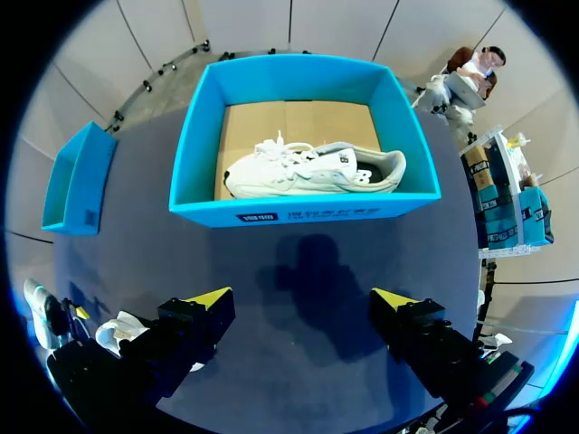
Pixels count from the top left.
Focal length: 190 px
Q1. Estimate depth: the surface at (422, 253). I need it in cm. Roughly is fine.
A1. 35

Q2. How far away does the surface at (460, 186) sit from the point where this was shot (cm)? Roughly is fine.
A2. 40

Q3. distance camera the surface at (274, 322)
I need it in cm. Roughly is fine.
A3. 31

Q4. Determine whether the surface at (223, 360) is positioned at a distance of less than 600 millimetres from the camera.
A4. Yep.

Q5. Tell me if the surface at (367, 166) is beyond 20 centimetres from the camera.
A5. Yep.

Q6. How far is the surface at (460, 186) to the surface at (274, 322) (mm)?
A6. 582

